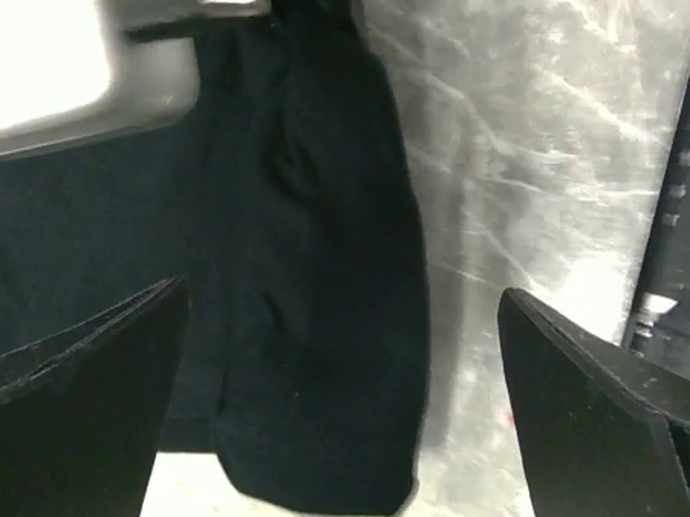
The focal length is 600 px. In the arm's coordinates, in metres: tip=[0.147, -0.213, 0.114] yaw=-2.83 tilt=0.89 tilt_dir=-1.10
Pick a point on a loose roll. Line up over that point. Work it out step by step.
Loose roll: at (331, 317)
Going straight down, the gripper lands at: (393, 272)
Offset right in the picture ≈ -0.024 m
Offset up in the picture ≈ -0.019 m
Picture right, in the arm's axes = (cos(yaw), sin(yaw)) = (cos(-2.83), sin(-2.83)) = (-0.952, -0.307)
Picture up, in the arm's axes = (-sin(yaw), cos(yaw)) = (0.307, -0.952)
Move = offset right · picture right + offset up · picture up = -0.024 · (-0.952, -0.307) + (-0.019) · (0.307, -0.952) = (0.017, 0.025) m
Target = tip + move = (0.147, -0.213) + (0.017, 0.025) = (0.164, -0.188) m
Distance to move = √(0.017² + 0.025²) = 0.030 m
Lined up before moving (within 0.02 m)? 0.030 ≥ 0.02, so no
